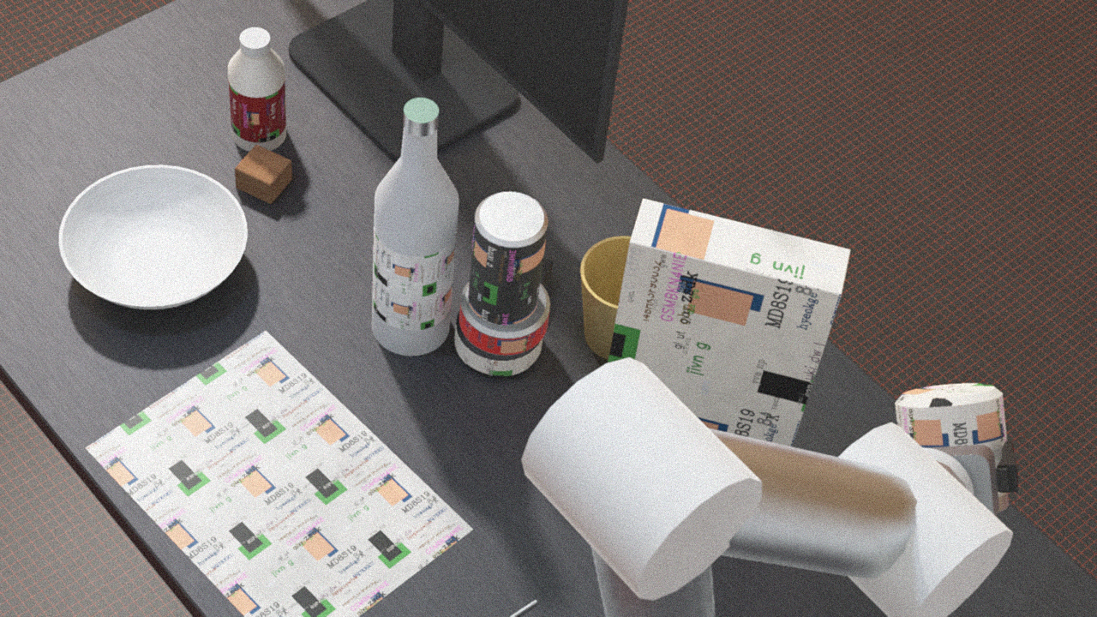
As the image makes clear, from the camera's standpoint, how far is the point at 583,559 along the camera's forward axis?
176.4 centimetres

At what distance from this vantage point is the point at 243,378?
1.855m

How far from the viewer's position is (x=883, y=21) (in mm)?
3216

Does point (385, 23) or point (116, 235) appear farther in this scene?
point (385, 23)

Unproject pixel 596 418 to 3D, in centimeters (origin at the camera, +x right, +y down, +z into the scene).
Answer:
(2.8, 6.4, 114.0)

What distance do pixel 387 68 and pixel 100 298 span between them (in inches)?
16.52

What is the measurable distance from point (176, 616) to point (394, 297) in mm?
791

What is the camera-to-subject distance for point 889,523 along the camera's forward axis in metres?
1.261

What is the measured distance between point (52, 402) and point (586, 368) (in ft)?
1.657

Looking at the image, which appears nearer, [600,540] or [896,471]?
[600,540]

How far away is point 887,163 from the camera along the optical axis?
9.900 ft

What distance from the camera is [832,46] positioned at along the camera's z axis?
124.75 inches

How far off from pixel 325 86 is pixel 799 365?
668 mm

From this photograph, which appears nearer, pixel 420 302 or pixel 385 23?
pixel 420 302

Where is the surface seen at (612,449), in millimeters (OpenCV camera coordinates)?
(37, 81, 1130)

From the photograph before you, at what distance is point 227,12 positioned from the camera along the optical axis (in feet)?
7.079

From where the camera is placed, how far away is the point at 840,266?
5.339ft
